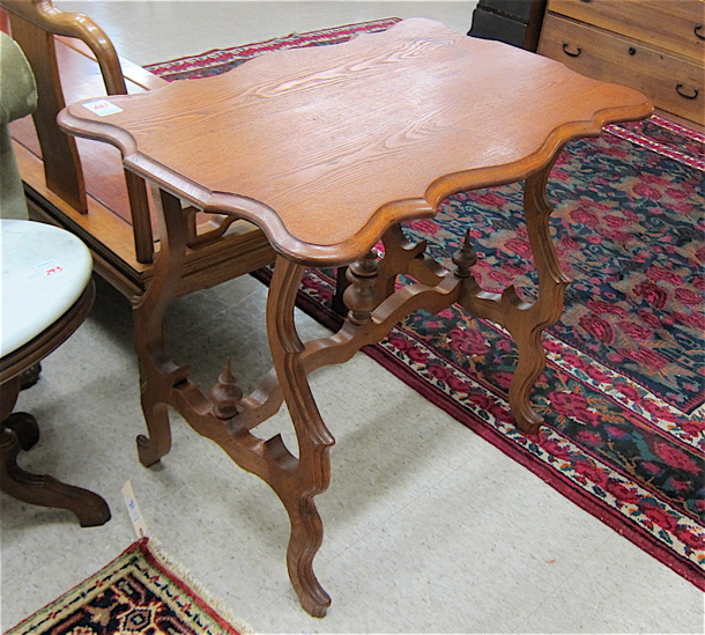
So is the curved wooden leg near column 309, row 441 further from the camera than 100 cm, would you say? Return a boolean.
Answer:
true
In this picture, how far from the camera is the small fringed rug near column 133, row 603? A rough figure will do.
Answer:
The small fringed rug near column 133, row 603 sits about 209 cm away.
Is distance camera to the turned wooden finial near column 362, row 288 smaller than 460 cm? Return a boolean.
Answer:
true
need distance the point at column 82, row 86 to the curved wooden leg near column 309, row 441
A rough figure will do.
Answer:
Close to 157 cm.
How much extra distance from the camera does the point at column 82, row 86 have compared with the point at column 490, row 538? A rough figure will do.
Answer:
Approximately 79 cm.
